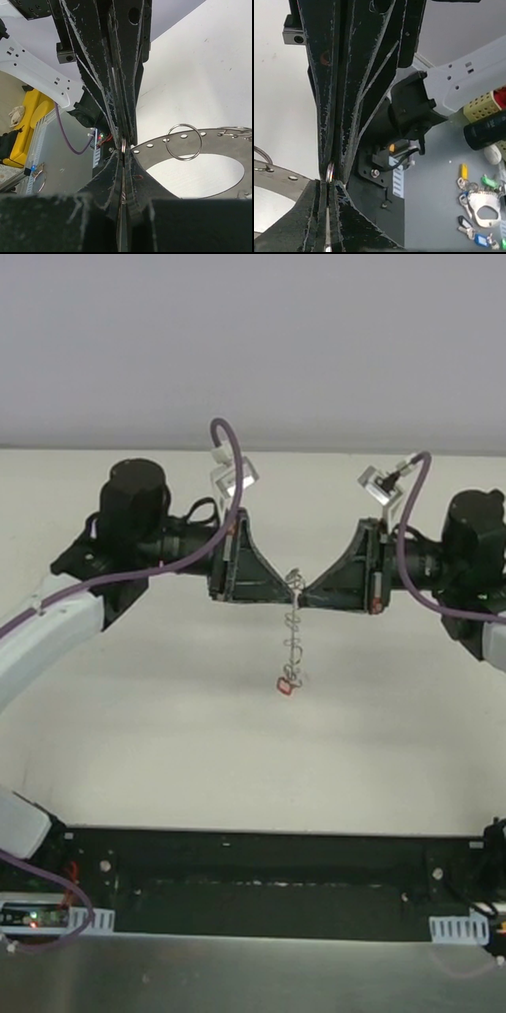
### What's the distance from my viewpoint to the point at (336,183)? [centimeters]
13.4 centimetres

### How far is it from the point at (336,183) over to the point at (303,54)? [centimeters]
46.6 centimetres

### Along the viewing direction, how far away is the point at (303,54)? [centimeters]
56.2 centimetres

### How far do you reckon the point at (384,132) is from the point at (401,129)? [centimeters]
3.3 centimetres

### is the point at (426,141) behind the point at (277,226) depth-wise
Return a boolean.
true

### Is the camera closer to the point at (299,140) than to the point at (384,132)? Return a boolean.
true

### What's the depth of the point at (401,129) in this frame? [centimeters]
55.0 centimetres

